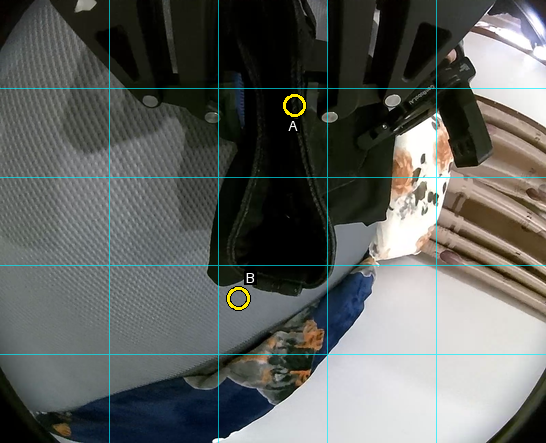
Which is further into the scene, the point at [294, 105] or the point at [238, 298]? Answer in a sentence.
Of the point at [294, 105] and the point at [238, 298], the more distant from the viewpoint is the point at [238, 298].
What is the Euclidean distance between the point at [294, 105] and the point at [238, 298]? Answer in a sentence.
In the real scene, the point at [294, 105] and the point at [238, 298] are separated by 26.1 cm, point to point.
